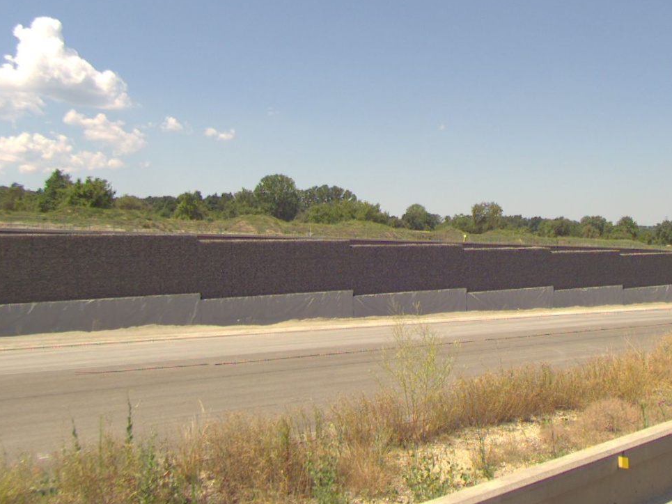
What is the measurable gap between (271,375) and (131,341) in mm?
11189

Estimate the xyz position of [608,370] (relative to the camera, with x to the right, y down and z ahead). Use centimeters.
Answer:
(439, 184, 1085)

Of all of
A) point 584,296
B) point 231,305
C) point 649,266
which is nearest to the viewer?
point 231,305

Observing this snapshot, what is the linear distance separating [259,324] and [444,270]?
55.1 feet

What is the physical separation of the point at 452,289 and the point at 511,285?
650cm

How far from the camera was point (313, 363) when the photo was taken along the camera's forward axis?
22338 millimetres

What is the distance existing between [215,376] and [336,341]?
947cm

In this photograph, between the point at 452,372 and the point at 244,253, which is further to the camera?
the point at 244,253

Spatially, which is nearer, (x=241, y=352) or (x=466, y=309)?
(x=241, y=352)

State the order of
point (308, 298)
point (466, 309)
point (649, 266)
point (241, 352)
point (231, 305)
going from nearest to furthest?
point (241, 352), point (231, 305), point (308, 298), point (466, 309), point (649, 266)

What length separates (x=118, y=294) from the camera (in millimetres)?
34978

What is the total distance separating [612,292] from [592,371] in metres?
50.9

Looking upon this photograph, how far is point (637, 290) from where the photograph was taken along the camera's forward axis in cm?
6090

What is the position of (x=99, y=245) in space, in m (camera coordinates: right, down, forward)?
(-11.36, -0.32, 34.45)

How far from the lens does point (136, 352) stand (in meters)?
25.4

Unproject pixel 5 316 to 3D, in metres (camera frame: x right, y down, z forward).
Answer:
(-14.53, 2.75, 31.92)

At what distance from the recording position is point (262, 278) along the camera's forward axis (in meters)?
39.4

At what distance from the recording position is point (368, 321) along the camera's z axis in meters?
37.9

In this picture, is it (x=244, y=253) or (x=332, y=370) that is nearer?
(x=332, y=370)

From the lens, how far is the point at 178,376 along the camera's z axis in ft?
65.1

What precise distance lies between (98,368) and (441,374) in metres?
10.3

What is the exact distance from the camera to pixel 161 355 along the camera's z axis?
2449cm

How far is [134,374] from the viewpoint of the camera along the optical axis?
20206mm
